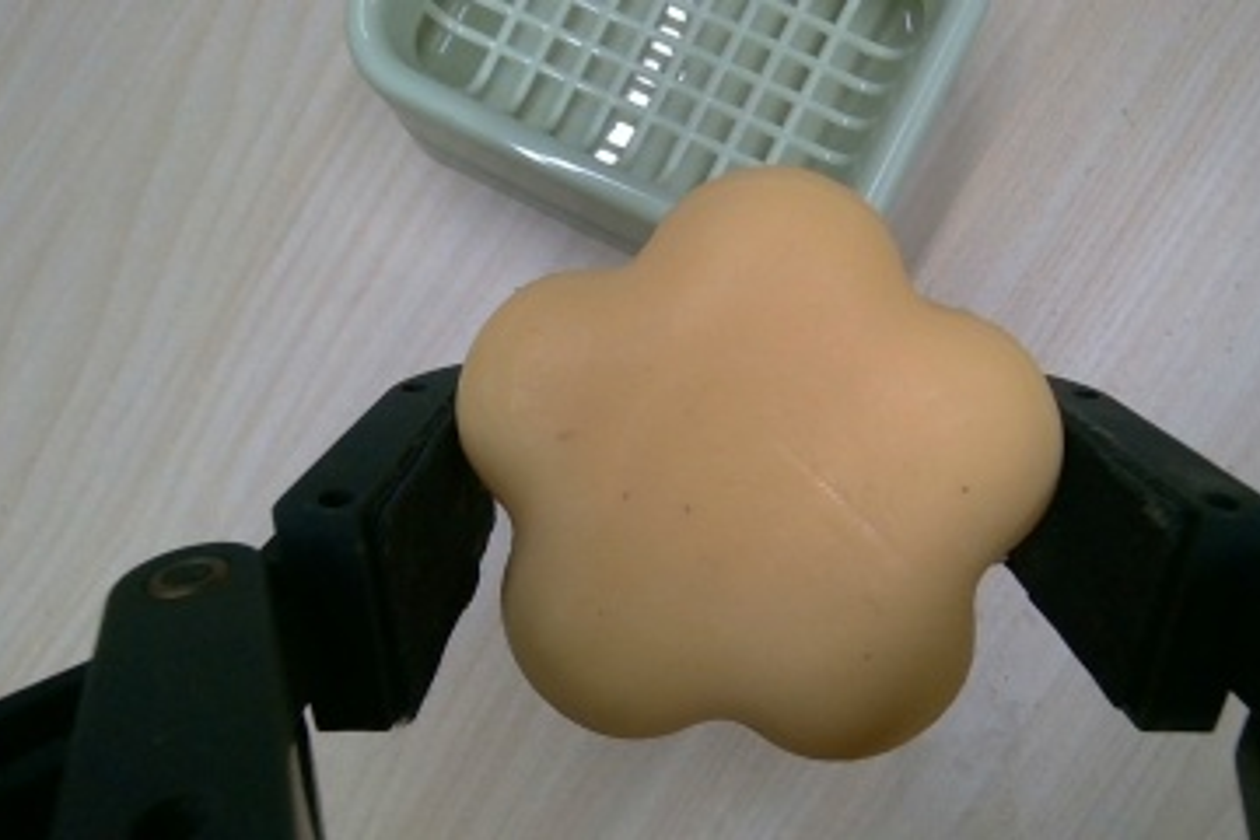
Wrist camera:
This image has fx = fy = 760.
Tell me: is the pale green soap dish at pixel x=593, y=99 closer to or farther from the camera than the orange flower-shaped soap?
farther
The pale green soap dish at pixel x=593, y=99 doesn't move. Which direction in the frame, up or down, does the orange flower-shaped soap have to travel to reach it?
up
Does the orange flower-shaped soap span more than 1.4 inches in width?
yes
